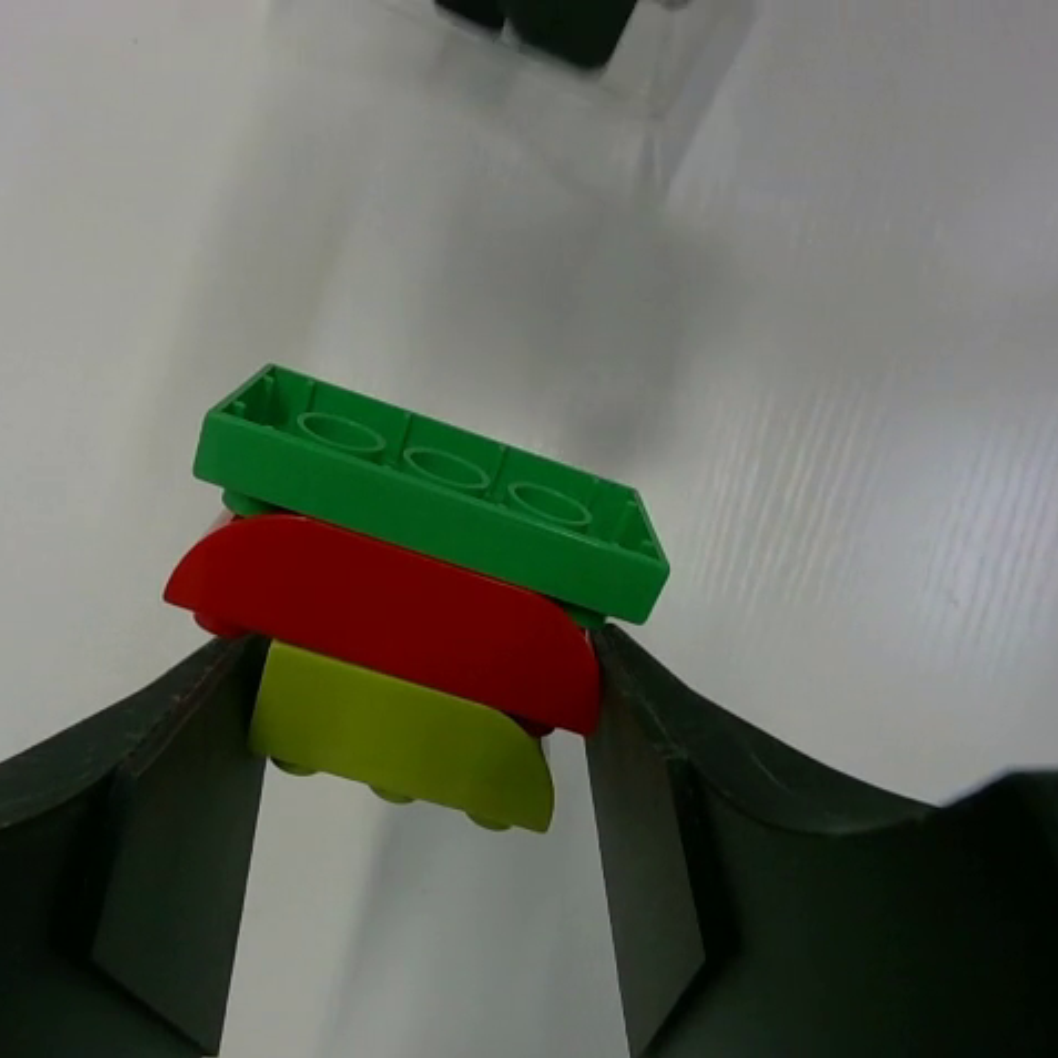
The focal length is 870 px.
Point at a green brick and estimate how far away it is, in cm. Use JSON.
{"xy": [429, 489], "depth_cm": 11.6}
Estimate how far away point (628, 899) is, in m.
0.11
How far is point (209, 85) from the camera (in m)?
0.33
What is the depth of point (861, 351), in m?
0.29
